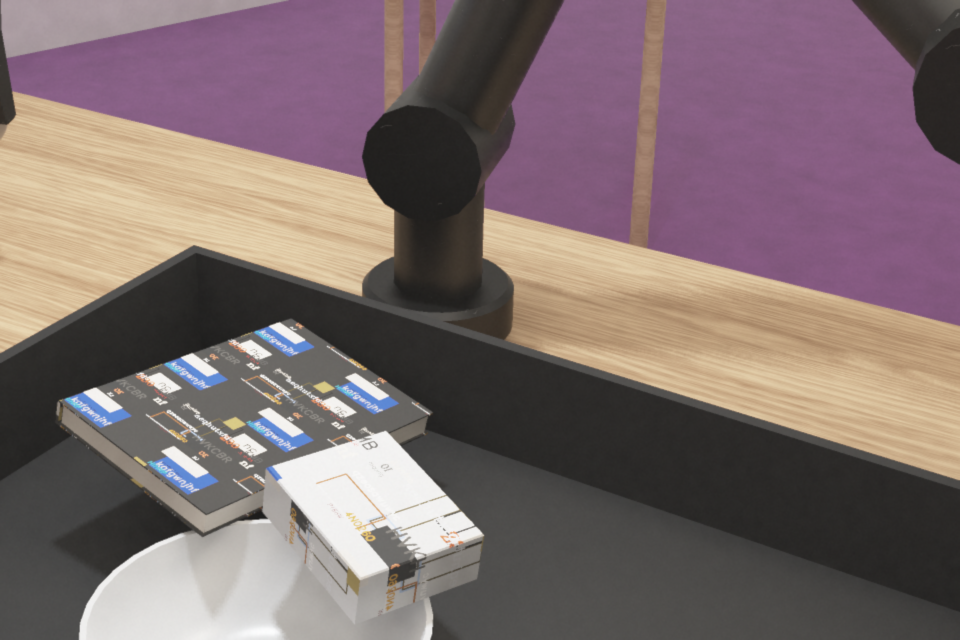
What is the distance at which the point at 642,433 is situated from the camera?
0.97 m

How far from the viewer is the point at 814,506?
93.2 centimetres

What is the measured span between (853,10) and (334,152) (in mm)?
1383

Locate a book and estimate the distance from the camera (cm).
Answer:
(235, 419), 94.1 cm

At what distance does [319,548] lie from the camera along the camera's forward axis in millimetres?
826

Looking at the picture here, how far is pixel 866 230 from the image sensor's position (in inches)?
110.62

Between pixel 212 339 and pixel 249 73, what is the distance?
7.621ft

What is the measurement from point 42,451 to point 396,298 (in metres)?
0.25

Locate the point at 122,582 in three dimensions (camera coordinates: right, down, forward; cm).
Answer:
(-17.3, 12.7, 84.8)

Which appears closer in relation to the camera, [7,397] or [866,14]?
[866,14]

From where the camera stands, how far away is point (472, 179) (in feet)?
3.53

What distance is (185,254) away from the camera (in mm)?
1096

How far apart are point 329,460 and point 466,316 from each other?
27.6cm

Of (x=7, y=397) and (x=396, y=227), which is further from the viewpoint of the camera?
(x=396, y=227)

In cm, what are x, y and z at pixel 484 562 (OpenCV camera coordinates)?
(0.2, 13.0, 93.8)

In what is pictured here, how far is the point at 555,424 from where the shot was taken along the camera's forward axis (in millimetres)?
1002

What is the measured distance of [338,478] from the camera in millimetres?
855

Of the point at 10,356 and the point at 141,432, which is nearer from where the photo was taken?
the point at 141,432
